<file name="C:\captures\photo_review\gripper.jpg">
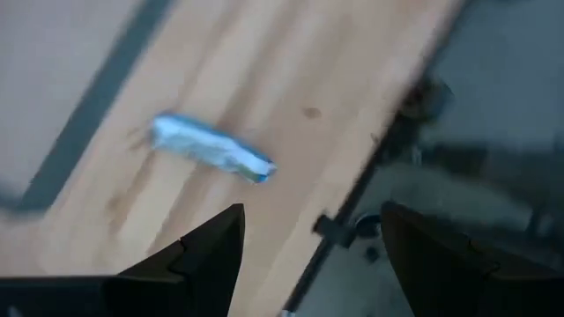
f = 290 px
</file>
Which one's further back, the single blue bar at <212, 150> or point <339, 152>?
Point <339, 152>.
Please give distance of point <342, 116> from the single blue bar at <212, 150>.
160 mm.
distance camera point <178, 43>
288 mm.
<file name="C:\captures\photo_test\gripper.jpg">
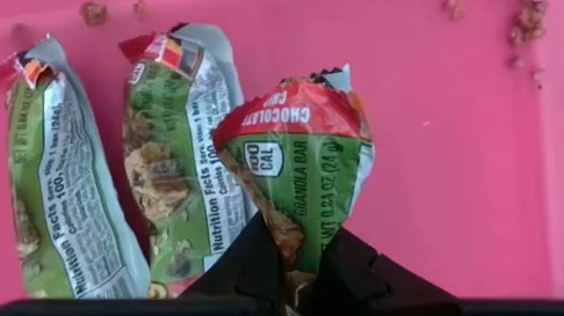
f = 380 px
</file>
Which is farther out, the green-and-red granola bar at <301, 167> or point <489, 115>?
Point <489, 115>.
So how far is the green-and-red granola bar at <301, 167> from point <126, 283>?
81 mm.
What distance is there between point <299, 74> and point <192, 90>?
45 mm.
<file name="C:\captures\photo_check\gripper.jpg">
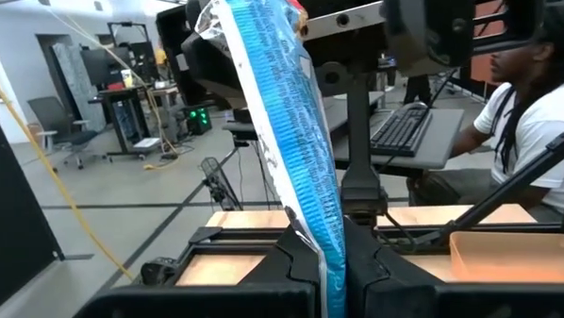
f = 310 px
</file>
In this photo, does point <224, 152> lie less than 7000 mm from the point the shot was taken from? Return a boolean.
True
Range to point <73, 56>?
4620 mm.
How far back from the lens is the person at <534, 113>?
954 mm.
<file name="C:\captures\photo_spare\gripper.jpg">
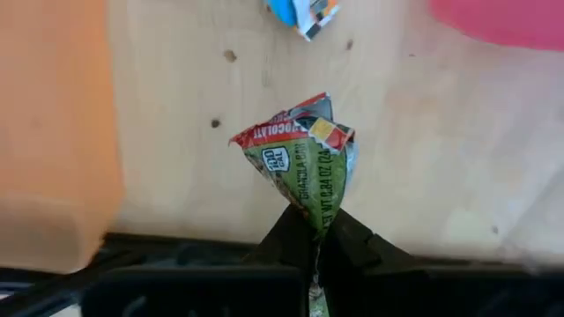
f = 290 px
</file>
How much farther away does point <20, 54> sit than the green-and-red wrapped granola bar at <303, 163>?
126 mm.
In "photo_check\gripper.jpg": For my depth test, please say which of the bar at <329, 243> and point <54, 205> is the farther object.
Point <54, 205>.
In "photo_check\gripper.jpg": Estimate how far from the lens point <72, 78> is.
4651 mm.
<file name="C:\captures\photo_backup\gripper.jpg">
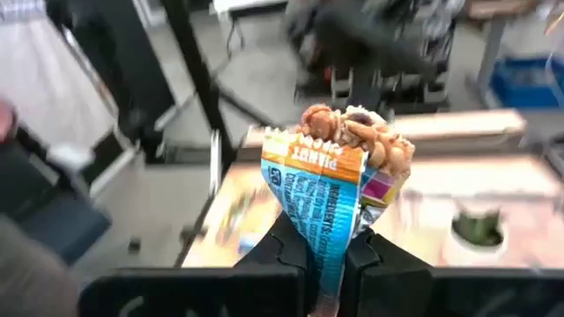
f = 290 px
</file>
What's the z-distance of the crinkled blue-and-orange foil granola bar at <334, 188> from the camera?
76 mm.
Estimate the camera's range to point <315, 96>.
2851 mm.
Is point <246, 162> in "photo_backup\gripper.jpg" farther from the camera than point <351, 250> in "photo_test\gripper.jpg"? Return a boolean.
True
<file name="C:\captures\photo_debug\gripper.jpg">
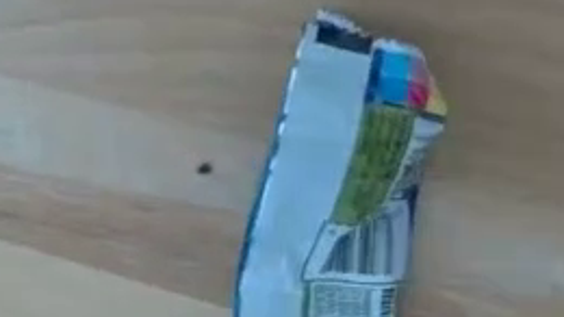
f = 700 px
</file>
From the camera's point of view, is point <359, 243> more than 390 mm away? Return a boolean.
False
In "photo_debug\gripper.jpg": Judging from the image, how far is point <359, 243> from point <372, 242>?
3 mm.
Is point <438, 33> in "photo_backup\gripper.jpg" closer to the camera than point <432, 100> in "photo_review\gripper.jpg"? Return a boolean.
False
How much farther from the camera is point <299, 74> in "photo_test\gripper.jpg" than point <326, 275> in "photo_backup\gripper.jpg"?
65 mm.
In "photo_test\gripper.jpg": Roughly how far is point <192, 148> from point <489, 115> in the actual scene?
117 mm.
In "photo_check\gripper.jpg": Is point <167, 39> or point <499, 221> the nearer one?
Point <167, 39>.
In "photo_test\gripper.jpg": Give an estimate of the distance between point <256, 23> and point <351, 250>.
94 mm.
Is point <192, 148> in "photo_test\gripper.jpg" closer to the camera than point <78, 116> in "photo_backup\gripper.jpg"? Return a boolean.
True
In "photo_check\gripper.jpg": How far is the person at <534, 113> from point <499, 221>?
549 mm.
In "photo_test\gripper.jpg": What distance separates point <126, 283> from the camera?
118 mm.
